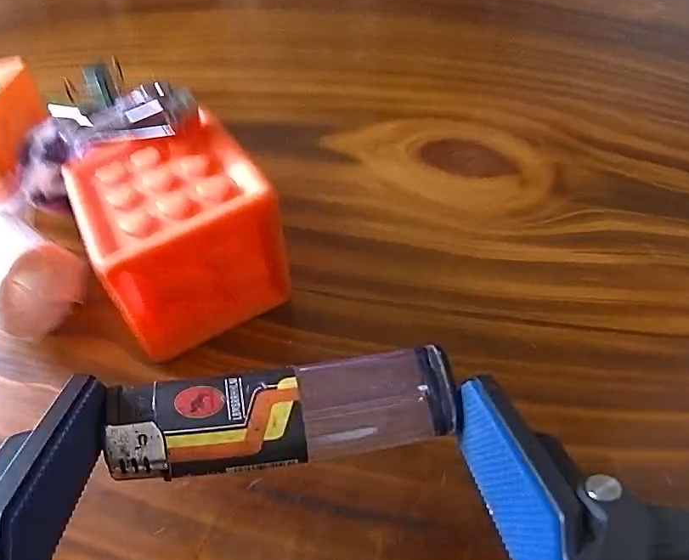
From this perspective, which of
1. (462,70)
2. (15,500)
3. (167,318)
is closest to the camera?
(15,500)

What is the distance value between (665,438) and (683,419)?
0.037 feet

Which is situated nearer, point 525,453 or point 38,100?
point 525,453

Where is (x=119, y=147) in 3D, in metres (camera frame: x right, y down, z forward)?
(-0.073, -0.043, 0.157)

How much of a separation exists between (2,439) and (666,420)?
22.4cm

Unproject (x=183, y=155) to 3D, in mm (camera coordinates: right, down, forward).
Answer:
(-50, -38, 154)

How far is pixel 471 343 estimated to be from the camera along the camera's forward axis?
0.560ft

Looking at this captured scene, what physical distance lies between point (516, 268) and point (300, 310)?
0.266 ft

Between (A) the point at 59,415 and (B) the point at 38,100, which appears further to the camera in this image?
(B) the point at 38,100

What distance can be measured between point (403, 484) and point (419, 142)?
6.02 inches

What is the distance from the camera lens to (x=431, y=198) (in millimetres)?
212

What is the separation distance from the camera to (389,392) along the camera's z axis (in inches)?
4.41

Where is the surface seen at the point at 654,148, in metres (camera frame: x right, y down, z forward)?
(0.165, -0.064, 0.235)

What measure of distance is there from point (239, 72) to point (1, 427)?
0.22 m

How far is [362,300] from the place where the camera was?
182 mm

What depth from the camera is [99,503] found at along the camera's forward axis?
5.32 inches

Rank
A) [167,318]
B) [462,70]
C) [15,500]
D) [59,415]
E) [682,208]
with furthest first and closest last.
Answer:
[462,70]
[682,208]
[167,318]
[59,415]
[15,500]

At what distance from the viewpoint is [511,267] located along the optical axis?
19.0 cm

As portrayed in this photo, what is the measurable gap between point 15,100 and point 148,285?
13.9cm

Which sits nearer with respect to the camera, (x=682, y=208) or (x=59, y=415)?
(x=59, y=415)

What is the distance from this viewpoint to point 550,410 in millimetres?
155

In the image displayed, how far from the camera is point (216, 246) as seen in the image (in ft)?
0.48

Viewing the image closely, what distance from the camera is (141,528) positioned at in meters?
0.13
